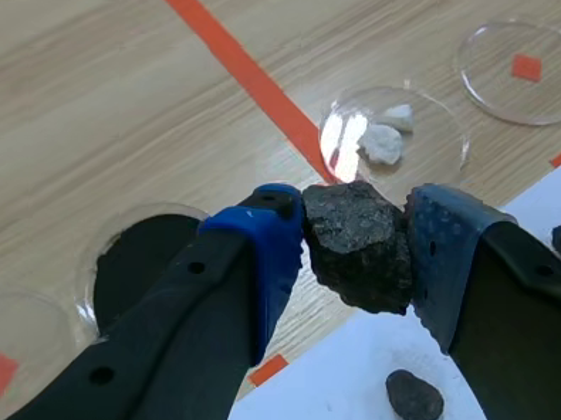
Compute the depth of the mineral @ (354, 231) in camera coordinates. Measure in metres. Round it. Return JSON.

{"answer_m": 0.14}

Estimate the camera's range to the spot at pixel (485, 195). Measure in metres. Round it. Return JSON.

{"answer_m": 0.33}

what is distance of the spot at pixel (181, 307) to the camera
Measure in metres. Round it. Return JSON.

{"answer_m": 0.09}

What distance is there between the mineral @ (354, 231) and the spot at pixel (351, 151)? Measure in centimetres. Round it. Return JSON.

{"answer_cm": 21}

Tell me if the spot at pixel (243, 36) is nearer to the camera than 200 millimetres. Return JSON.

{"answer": false}

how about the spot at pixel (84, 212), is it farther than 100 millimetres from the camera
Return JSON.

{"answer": true}

